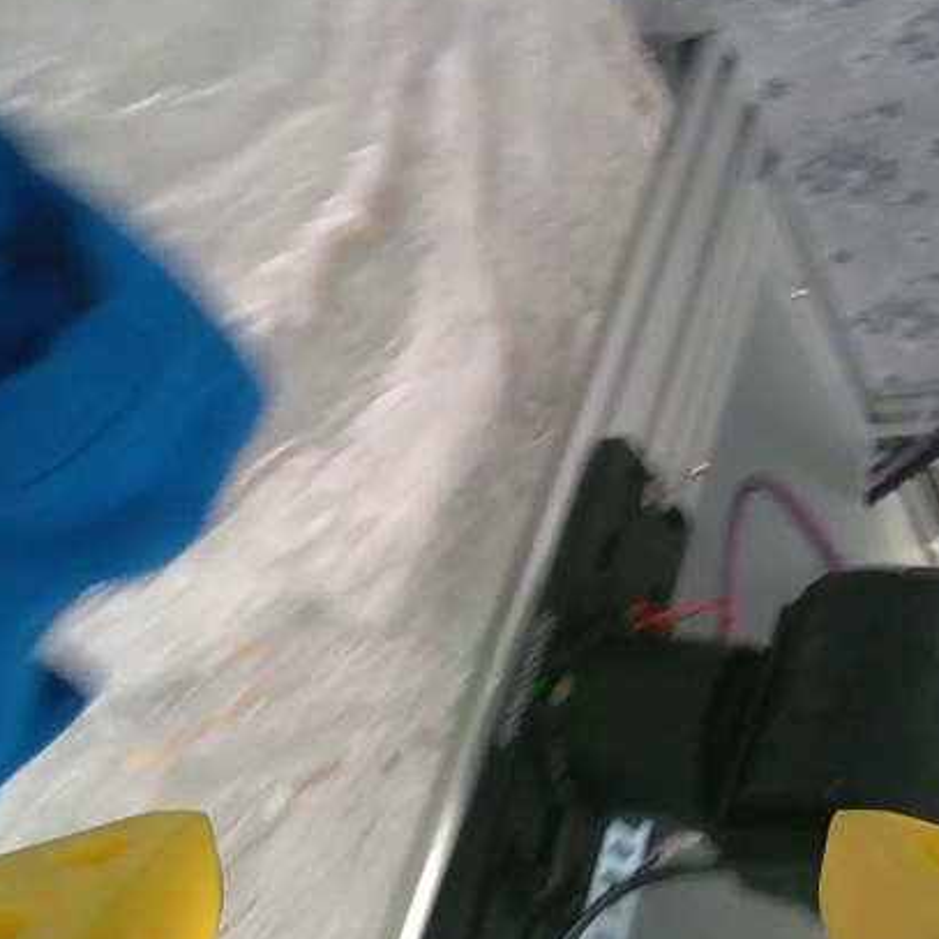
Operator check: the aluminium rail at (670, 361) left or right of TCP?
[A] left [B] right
[B] right
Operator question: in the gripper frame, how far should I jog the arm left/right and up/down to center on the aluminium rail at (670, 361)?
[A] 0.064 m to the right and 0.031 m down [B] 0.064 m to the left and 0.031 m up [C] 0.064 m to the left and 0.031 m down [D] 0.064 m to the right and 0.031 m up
[A] 0.064 m to the right and 0.031 m down
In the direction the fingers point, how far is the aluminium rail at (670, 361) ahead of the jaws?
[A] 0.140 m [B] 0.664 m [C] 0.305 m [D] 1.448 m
[C] 0.305 m
